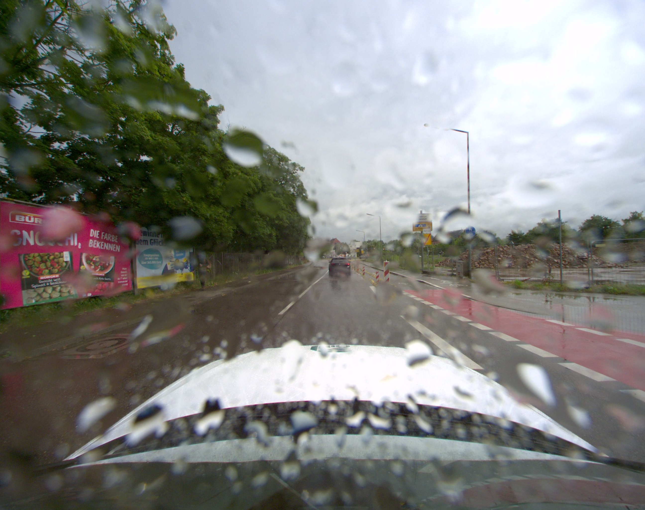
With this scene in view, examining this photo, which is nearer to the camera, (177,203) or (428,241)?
(177,203)

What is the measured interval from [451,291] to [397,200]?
1169 cm

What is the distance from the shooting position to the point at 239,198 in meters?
13.6

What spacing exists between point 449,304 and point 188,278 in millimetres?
12259

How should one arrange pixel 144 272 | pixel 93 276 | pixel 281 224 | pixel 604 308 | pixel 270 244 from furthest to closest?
pixel 270 244, pixel 281 224, pixel 144 272, pixel 93 276, pixel 604 308

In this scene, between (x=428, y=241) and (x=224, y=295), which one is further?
(x=428, y=241)

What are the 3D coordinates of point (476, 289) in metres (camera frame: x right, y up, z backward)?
(6.73, -1.58, -10.87)

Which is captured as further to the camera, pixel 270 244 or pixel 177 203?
pixel 270 244

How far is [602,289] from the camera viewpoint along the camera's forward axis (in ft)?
30.2

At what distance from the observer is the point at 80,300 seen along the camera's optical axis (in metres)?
7.59

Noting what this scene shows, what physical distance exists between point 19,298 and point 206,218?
206 inches

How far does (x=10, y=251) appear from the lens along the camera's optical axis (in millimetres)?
5908

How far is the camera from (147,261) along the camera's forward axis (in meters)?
10.2

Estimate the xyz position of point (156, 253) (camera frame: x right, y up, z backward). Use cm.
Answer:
(-752, 2, -1061)

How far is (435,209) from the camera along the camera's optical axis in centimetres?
1974

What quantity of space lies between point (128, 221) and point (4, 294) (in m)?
3.42

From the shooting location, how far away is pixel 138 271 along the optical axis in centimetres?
968

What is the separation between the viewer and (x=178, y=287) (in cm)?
1164

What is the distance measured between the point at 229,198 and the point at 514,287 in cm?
1437

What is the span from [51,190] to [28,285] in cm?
401

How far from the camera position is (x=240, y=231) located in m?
18.1

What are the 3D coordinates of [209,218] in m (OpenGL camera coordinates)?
(-4.96, 1.48, -10.16)

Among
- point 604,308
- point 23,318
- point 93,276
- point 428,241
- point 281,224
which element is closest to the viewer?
point 23,318
